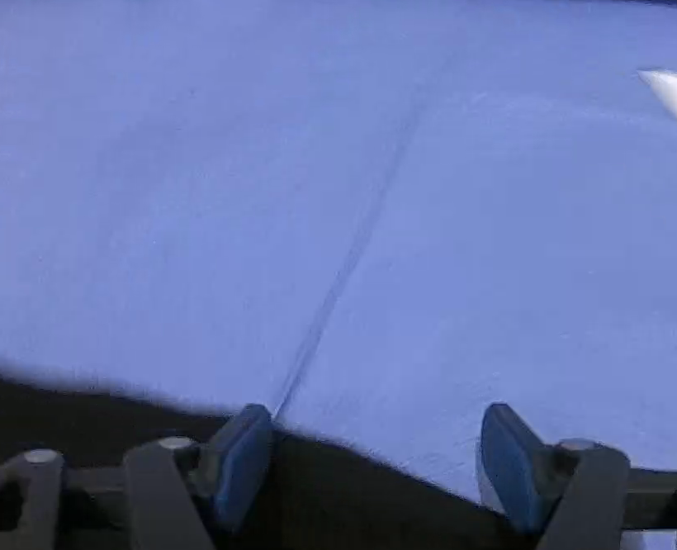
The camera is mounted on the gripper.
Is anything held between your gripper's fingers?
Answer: No, your gripper is open and isn't holding anything between its fingers.
Depth comparison between pixel x=179, y=274 and pixel x=546, y=413: which is farther?
Answer: Pixel x=179, y=274.
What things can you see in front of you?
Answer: A blue cloth, a dark surface, a white pointed object at the edge, and your gripper fingers
Tell me how far into the scene the sheet near x=470, y=172 sits, measured from the camera. Answer in centimetres. Roughly is fine.
Answer: 24 centimeters.
Estimate the true distance between pixel x=117, y=101 and pixel x=302, y=12. Answer in centimetres. Roughly is fine.
Answer: 12 centimeters.
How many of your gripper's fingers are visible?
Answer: Two
